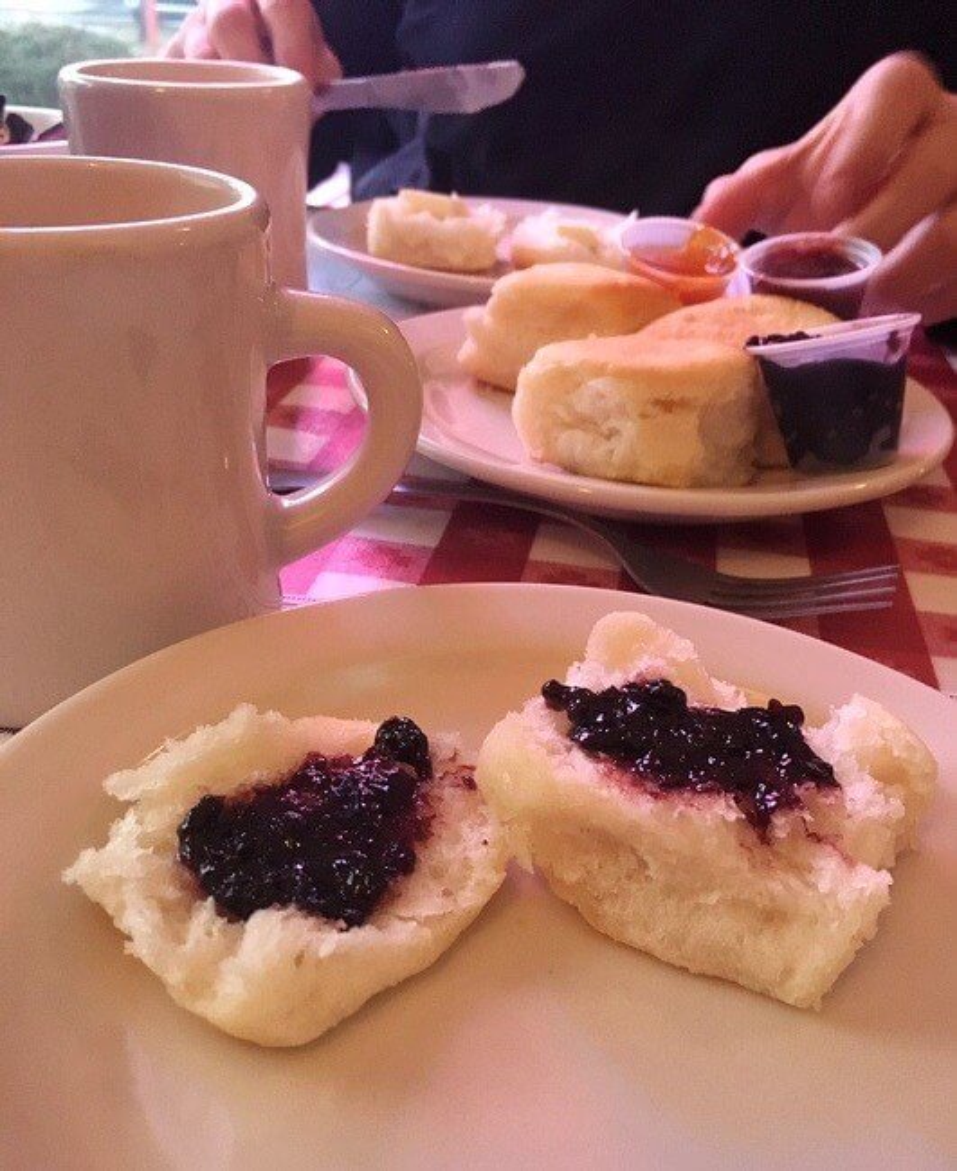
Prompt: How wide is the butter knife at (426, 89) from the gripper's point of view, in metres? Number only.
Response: 0.020

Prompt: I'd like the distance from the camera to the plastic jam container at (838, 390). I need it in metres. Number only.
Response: 0.564

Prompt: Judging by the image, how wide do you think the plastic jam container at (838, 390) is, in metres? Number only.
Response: 0.061

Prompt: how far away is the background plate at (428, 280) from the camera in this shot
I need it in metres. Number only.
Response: 0.722

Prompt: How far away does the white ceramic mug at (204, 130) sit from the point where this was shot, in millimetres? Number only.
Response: 587

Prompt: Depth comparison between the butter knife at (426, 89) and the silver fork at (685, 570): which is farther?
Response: butter knife

